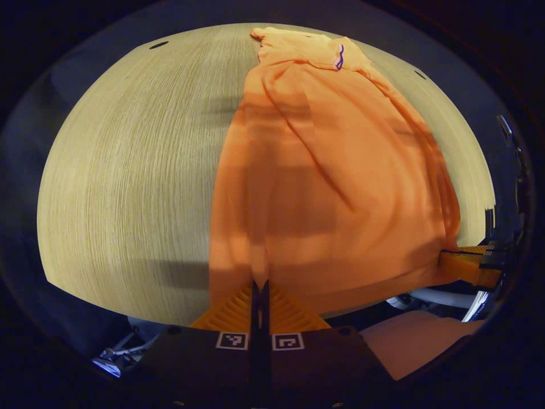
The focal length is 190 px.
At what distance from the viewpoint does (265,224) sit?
0.145 metres

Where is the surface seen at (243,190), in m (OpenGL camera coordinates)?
(-0.024, 0.014, -0.149)

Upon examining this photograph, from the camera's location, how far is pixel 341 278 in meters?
0.145

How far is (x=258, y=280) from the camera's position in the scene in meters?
0.132

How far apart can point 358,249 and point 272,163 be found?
0.119 meters

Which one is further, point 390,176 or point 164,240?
point 390,176

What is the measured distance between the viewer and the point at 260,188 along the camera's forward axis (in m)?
0.149

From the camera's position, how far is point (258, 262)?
0.447ft

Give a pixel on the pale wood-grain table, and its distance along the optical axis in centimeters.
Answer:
(124,182), 14.4 centimeters

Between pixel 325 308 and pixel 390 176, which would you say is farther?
pixel 390 176

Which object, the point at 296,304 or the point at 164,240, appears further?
the point at 164,240

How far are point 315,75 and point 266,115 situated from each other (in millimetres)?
126

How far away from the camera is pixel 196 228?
0.147 meters

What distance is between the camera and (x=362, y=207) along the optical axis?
0.522 ft

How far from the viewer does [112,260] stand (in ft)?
0.419

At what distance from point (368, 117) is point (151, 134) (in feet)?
0.867

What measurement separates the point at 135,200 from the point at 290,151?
0.162 metres

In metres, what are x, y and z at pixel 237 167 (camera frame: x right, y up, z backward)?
(-0.030, 0.036, -0.152)
